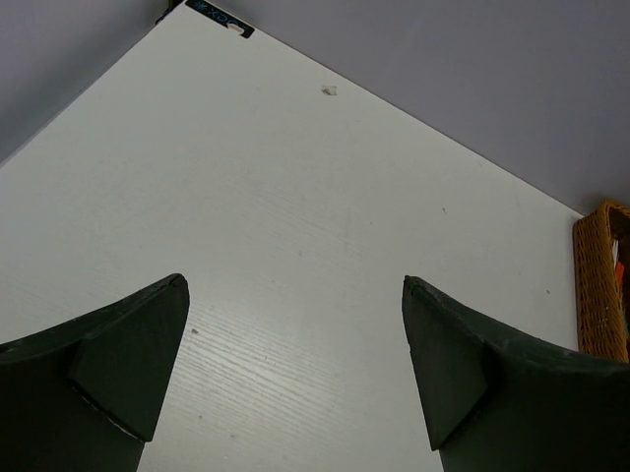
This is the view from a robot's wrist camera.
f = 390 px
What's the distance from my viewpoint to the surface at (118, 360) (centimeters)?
9.6
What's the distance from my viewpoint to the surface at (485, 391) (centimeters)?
7.8
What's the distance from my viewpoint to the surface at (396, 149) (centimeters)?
61.7
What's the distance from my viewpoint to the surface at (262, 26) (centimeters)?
62.8
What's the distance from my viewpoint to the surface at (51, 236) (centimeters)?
37.9
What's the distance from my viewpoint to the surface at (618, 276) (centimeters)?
65.1
